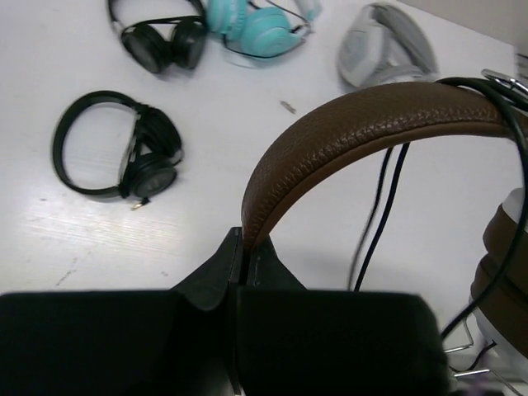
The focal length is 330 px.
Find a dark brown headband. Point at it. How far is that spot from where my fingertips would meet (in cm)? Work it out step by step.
Where the fingertips would meet: at (250, 237), depth ≈ 14.9 cm
Dark brown headband: at (371, 124), depth ≈ 9.4 cm
Ahead = object depth - fingertip depth = 9.4 - 14.9 = -5.5 cm
Right of the fingertips ≈ 3.7 cm
Down from the fingertips ≈ -3.9 cm
Distance = √(ahead² + right² + down²) = √((-5.5)² + 3.7² + (-3.9)²) = 7.7 cm
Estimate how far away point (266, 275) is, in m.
0.092
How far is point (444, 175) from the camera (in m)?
0.632
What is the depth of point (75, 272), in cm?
42.4
